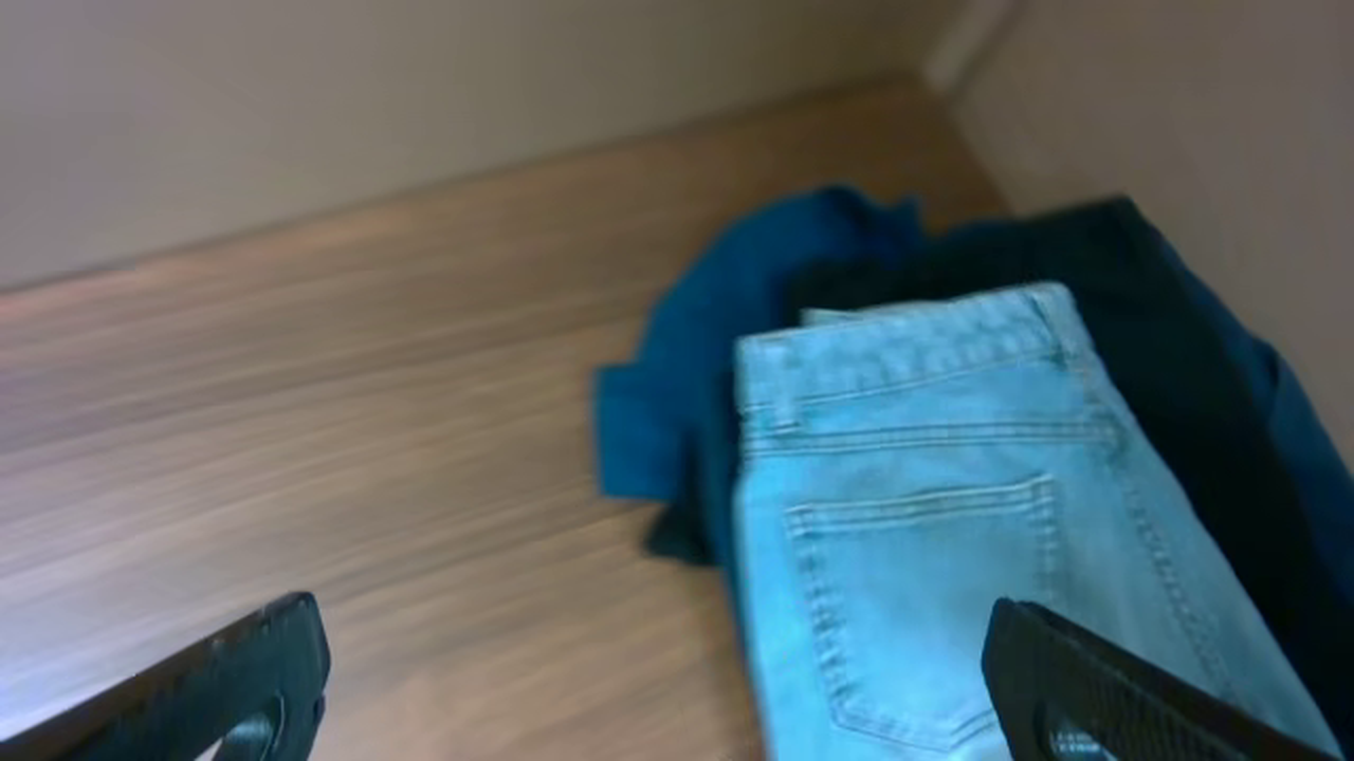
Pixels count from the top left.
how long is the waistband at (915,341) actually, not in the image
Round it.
18 centimeters or so.
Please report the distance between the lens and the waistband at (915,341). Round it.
It's roughly 36 centimeters from the lens.
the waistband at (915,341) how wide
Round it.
Looks like 4 centimeters.
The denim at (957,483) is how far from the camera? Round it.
The camera is 34 centimeters from the denim at (957,483).
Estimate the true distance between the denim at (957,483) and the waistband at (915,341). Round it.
Approximately 8 centimeters.
